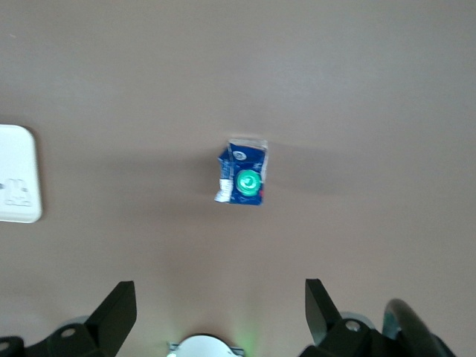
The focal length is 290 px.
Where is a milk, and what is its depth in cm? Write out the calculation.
Pixel: (244, 181)
Edges: (221, 169), (265, 173)
Size in the image = √((265 − 221)² + (173 − 169)²) = 44 px
Actual size ≈ 6.4 cm
Depth = focal length × actual size ÷ size in the image = 290 × 6.4 ÷ 44 = 42.2 cm
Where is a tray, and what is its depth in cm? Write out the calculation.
Pixel: (15, 175)
Edges: (21, 126), (21, 222)
Size in the image = 222 − 126 = 96 px
Actual size ≈ 22.2 cm
Depth = focal length × actual size ÷ size in the image = 290 × 22.2 ÷ 96 = 67.1 cm
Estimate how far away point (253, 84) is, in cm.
55.8
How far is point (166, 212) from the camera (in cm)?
63.3
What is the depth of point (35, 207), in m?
0.65
